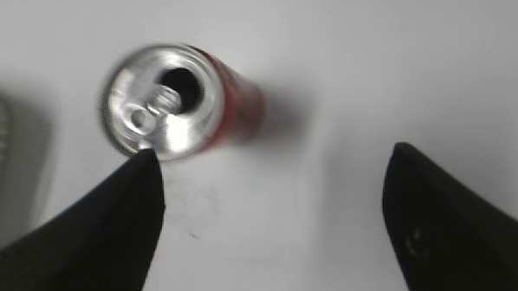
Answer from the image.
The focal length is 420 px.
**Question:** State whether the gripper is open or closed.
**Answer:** It is open.

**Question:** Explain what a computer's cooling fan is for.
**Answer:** It moves air over hot parts to keep the computer from overheating.

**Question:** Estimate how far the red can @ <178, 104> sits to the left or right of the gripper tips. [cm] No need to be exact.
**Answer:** 4 centimetres to the left, roughly.

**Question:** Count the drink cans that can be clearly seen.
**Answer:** There is one drink can.

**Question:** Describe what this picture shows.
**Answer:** A blurry view from a gripper shows an opened red and silver drink can standing on a pale surface, with two dark gripper fingers in the lower corners and part of a greyish object at the left edge.

